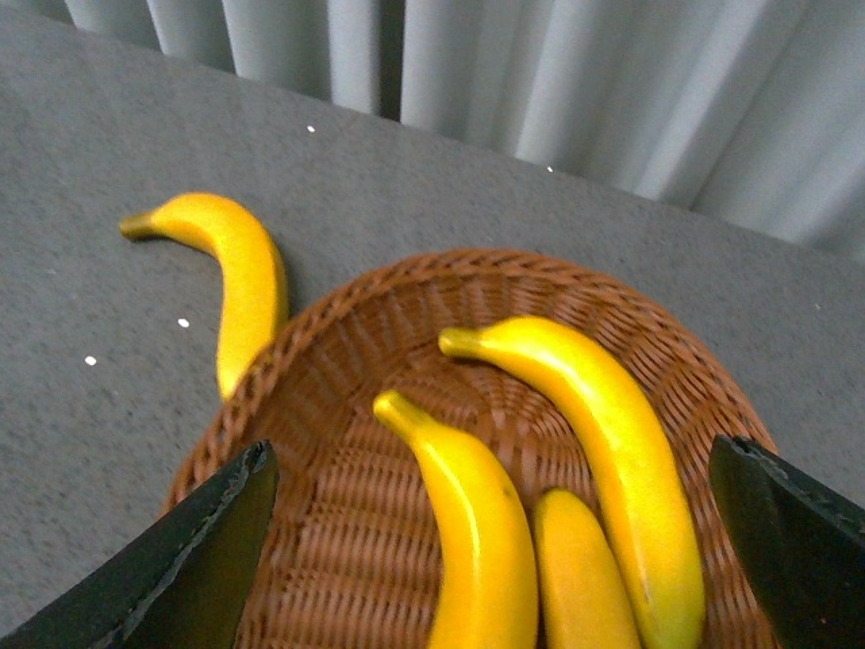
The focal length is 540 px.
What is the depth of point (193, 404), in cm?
30.7
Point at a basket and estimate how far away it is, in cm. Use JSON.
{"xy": [349, 568], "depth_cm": 25.3}
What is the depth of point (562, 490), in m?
0.264
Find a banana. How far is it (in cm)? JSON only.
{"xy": [562, 364], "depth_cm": 29.2}
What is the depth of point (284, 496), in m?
0.259
